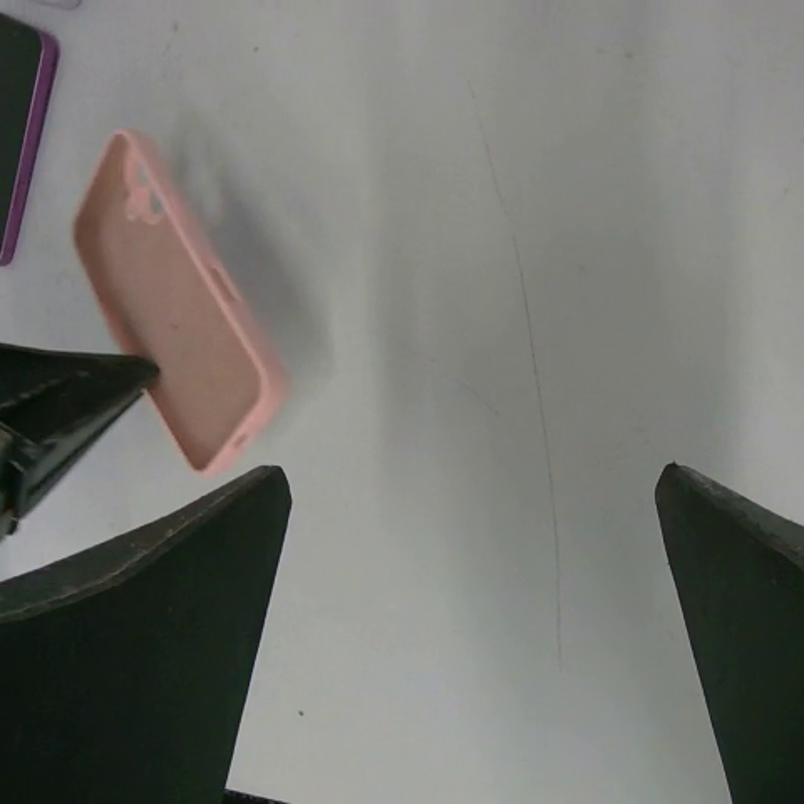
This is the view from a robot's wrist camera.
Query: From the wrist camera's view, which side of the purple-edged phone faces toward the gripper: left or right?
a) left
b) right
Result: b)
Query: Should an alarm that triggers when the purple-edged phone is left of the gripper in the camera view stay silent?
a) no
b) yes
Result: a)
